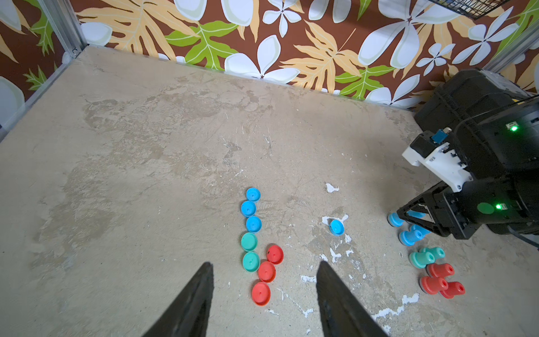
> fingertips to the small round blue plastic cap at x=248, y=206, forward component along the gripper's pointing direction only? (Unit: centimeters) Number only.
20.1
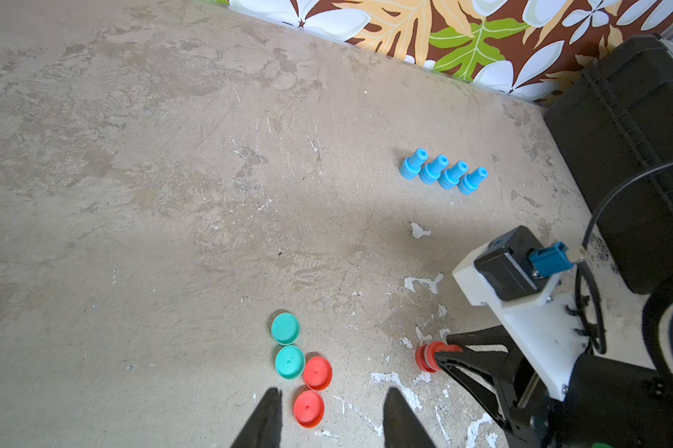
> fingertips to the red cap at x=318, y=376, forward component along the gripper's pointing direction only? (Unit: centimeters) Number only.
11.3
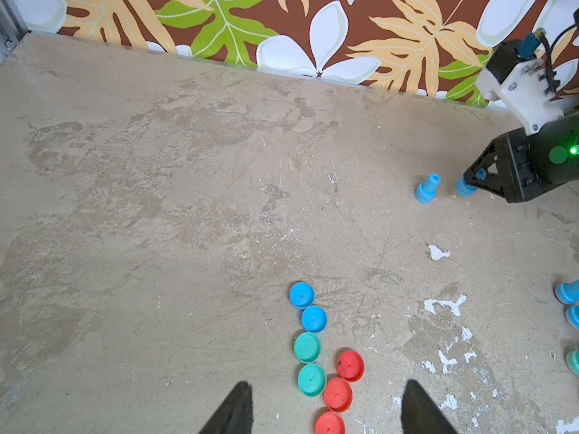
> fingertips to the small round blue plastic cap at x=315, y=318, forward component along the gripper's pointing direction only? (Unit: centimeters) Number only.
16.4
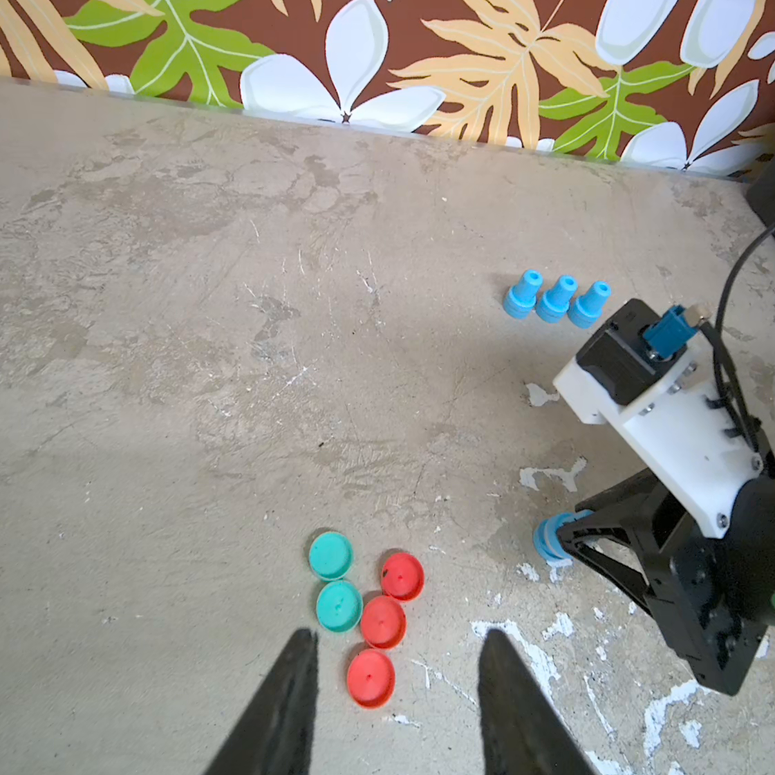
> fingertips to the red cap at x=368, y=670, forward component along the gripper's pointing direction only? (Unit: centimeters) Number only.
10.2
